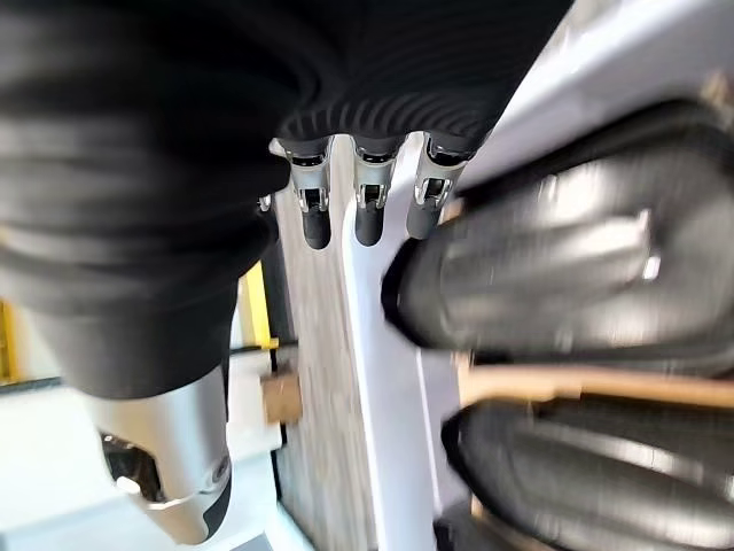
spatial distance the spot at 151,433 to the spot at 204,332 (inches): 1.0
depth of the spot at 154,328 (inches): 2.4
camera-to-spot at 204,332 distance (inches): 2.7
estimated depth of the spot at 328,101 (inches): 2.7
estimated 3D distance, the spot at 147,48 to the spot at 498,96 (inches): 2.7
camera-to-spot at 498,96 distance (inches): 3.1
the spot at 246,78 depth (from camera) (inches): 2.0
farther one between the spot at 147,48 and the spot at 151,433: spot at 151,433
